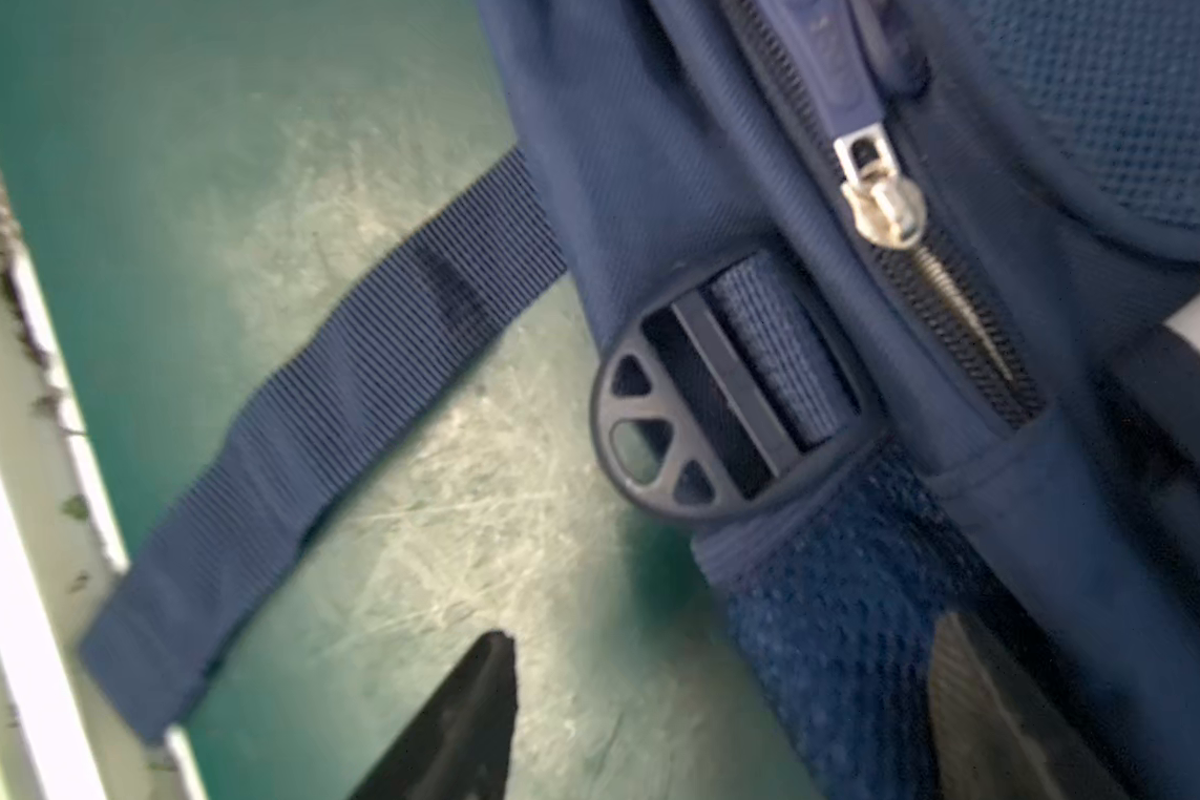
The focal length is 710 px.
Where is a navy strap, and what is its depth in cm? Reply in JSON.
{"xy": [468, 271], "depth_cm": 13.4}
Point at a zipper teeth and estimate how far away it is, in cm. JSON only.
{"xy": [972, 336], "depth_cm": 9.7}
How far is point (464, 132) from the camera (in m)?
0.141
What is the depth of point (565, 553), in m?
0.133
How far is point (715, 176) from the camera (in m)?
0.111
